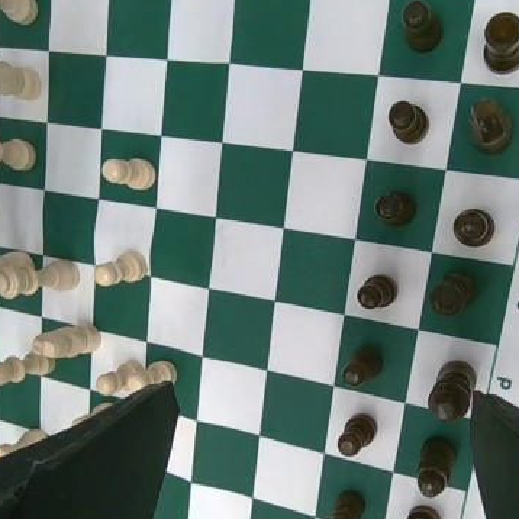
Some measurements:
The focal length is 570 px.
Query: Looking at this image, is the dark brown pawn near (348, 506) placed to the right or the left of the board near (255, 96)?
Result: Right
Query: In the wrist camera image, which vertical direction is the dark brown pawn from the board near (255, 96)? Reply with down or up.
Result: Down
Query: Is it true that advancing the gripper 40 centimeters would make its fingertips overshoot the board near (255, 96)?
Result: Yep
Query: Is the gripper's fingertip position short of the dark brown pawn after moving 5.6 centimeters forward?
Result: Nope
